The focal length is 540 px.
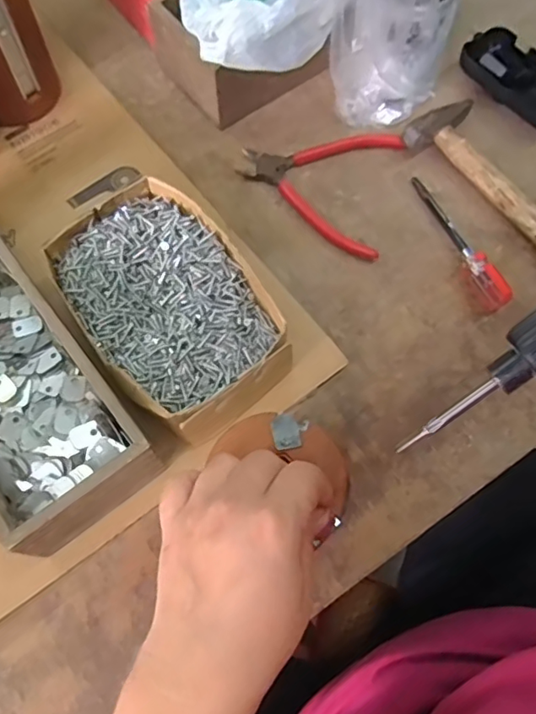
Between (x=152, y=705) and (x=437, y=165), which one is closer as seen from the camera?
(x=152, y=705)

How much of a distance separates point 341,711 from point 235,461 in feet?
0.640

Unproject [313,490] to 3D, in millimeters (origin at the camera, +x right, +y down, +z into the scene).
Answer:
(20, 59, 234)

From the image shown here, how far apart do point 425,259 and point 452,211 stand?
0.183ft

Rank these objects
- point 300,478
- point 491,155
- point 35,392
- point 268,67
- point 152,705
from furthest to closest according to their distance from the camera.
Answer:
point 491,155
point 268,67
point 35,392
point 300,478
point 152,705

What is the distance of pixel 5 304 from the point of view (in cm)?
39.7

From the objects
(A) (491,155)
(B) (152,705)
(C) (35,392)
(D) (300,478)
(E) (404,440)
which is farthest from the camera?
(A) (491,155)

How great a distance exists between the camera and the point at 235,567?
20.5 centimetres

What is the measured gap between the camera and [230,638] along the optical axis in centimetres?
19.4

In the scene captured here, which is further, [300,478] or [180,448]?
[180,448]

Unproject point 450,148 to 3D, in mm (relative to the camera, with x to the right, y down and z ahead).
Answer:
(154, -174, 484)

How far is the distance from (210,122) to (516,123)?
0.272 m

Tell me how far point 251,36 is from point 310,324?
21.1 centimetres

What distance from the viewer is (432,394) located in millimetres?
415

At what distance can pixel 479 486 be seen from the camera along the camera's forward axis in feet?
1.265

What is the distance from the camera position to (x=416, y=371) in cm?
42.3

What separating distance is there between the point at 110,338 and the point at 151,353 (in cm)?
3.2

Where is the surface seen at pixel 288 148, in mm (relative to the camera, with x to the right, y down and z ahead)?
(18, -188, 519)

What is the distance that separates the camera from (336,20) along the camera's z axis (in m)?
0.466

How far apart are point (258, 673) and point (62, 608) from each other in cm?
21.1

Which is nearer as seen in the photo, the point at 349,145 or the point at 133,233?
the point at 133,233

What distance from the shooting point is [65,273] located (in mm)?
392

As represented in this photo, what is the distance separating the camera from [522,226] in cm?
46.0
